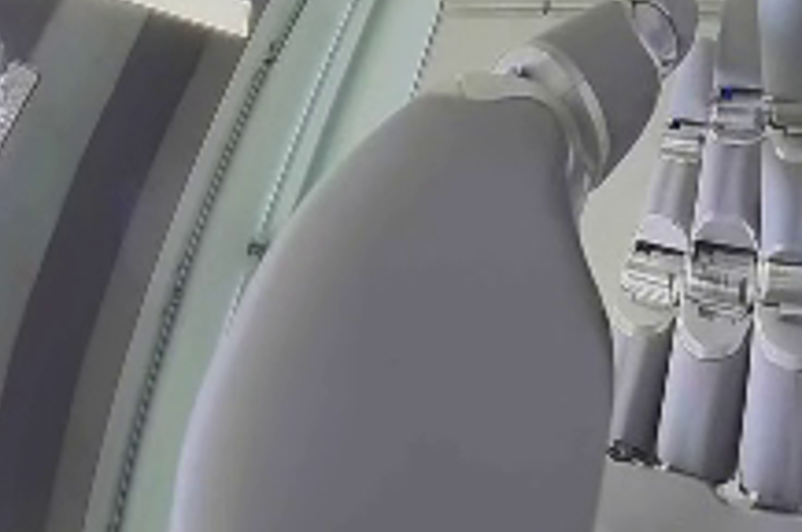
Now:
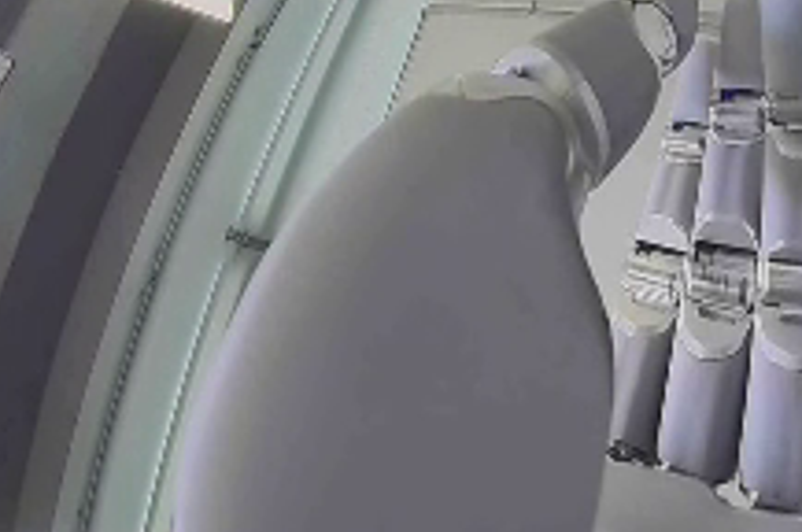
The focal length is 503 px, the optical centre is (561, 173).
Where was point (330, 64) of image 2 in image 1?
[346, 74]
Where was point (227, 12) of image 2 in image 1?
[242, 27]
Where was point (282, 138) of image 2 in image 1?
[301, 149]
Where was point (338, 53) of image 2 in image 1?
[353, 63]
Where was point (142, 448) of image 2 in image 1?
[170, 463]
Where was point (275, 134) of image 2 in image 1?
[293, 146]
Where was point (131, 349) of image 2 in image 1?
[156, 364]
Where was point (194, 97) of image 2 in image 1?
[212, 113]
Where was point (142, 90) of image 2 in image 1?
[160, 109]
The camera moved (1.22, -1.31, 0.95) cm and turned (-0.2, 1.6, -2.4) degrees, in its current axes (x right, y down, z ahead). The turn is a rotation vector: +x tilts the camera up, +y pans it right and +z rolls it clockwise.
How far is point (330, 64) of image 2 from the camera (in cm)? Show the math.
In image 1: (346, 74)
Lens distortion: too large to triangulate
Depth ≈ 164.3 cm
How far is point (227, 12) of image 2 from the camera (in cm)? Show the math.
In image 1: (242, 27)
Lens distortion: too large to triangulate
Depth ≈ 126.0 cm
